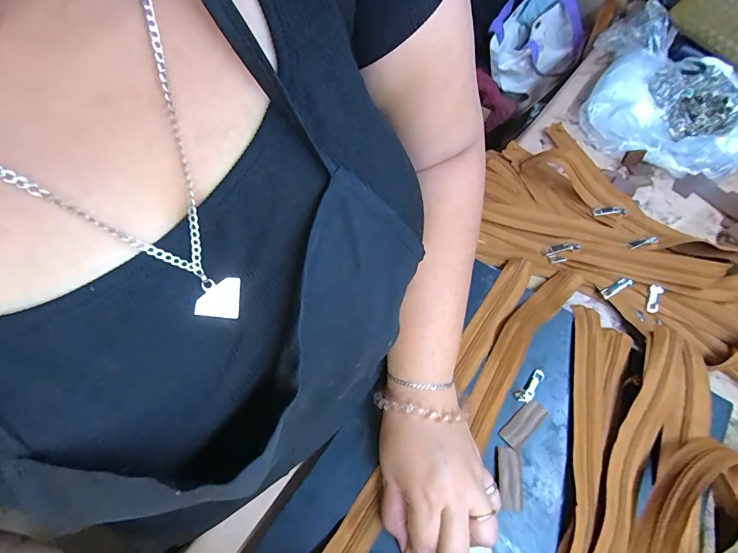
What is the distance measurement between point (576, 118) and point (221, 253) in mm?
569

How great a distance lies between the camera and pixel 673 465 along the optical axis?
1.067ft

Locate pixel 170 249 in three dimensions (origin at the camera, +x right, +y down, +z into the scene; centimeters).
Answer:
(-8.9, -1.2, 16.9)

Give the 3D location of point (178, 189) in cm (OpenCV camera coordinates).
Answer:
(-8.4, -3.8, 16.6)

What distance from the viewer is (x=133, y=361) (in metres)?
0.164

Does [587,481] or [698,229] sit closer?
[587,481]

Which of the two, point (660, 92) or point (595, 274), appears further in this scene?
point (660, 92)

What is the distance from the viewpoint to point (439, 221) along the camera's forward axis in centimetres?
29.8

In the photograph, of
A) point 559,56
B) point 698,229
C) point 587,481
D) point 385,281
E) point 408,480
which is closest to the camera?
point 385,281

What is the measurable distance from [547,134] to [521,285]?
249 mm

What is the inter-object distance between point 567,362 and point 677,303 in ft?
0.501

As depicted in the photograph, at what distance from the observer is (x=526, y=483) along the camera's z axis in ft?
1.087

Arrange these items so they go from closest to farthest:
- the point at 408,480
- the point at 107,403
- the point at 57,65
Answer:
the point at 57,65
the point at 107,403
the point at 408,480

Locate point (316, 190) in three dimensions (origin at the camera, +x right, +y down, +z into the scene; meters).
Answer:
(-0.025, -0.042, 0.182)

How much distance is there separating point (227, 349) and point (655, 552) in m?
0.369

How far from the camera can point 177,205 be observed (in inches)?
6.59

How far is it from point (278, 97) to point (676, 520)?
428mm

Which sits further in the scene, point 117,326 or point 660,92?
point 660,92

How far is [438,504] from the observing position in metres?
0.273

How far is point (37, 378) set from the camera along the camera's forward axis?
0.146 metres

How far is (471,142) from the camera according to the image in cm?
30.1

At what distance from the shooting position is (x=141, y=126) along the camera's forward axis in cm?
15.3

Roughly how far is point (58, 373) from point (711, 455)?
0.452 m
